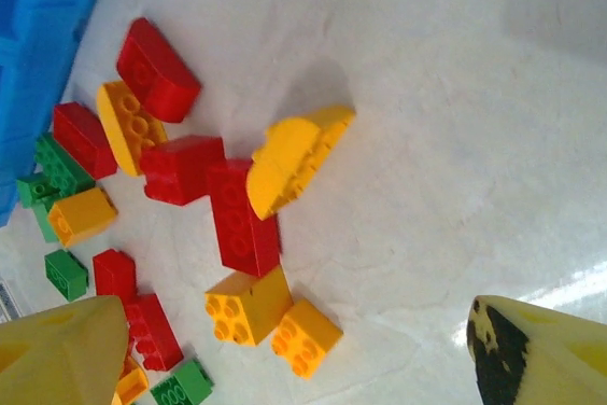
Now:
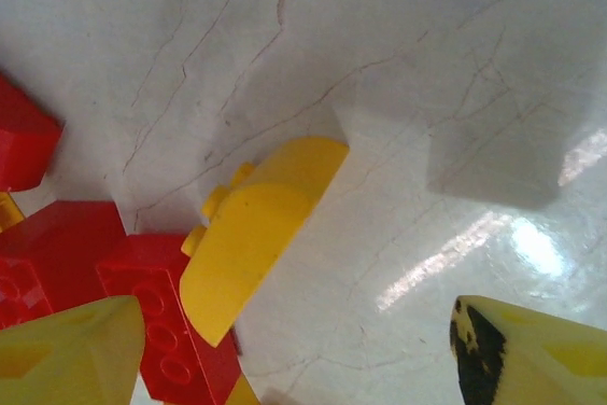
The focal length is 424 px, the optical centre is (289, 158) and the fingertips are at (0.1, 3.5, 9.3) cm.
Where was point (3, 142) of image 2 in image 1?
[169, 91]
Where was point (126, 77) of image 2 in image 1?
[240, 60]
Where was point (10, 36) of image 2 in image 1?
[183, 31]
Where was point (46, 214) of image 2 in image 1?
[183, 139]
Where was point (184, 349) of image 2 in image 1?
[246, 231]
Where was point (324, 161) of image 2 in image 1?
[337, 116]
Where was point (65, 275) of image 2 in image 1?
[188, 171]
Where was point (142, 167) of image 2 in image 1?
[241, 117]
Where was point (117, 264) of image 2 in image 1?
[218, 169]
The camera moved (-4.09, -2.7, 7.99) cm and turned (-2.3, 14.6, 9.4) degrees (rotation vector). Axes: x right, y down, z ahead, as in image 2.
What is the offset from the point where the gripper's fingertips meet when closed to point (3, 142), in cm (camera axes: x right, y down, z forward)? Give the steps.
Same point in image 1: (169, 91)
Lens distortion: small
With the camera's turn undone = (169, 91) rotated by (2.3, -14.6, -9.4) degrees = (27, 97)
Parallax in y = 97 - 142 = -45 px
Pixels from centre = 97 - 158 = -61 px
Depth = (focal length · move down - pixels from centre · move ahead) / parallax = (424 · (-2.7) - (-61) · 7.99) / (-45) = (-1144.8 - (-487.39)) / (-45) = -657.41 / (-45) = 14.6 cm
Right of the camera = (x - centre x) · depth / focal length = (3 - 289) · 14.6 / 424 = -9.8 cm
Down from the camera = (y - centre y) · depth / focal length = (142 - 158) · 14.6 / 424 = -0.6 cm
From the fingertips = (right, down, depth) - fingertips = (-9.8, -0.6, 14.6) - (0.1, 3.5, 9.3) = (-9.9, -4.1, 5.3) cm
Would the fingertips close on that exact spot? no
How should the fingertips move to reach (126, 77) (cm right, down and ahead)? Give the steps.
Same point in image 1: (240, 60)
Lens distortion: small
With the camera's turn undone = (240, 60) rotated by (2.3, -14.6, -9.4) degrees = (105, 54)
Parallax in y = 54 - 77 = -23 px
Pixels from centre = 54 - 158 = -104 px
Depth = (focal length · move down - pixels from centre · move ahead) / parallax = (424 · (-2.7) - (-104) · 7.99) / (-23) = (-1144.8 - (-830.96)) / (-23) = -313.84 / (-23) = 13.6 cm
Right of the camera = (x - centre x) · depth / focal length = (126 - 289) · 13.6 / 424 = -5.2 cm
Down from the camera = (y - centre y) · depth / focal length = (77 - 158) · 13.6 / 424 = -2.6 cm
From the fingertips = (right, down, depth) - fingertips = (-5.2, -2.6, 13.6) - (0.1, 3.5, 9.3) = (-5.3, -6.1, 4.3) cm
Would the fingertips close on that exact spot? no
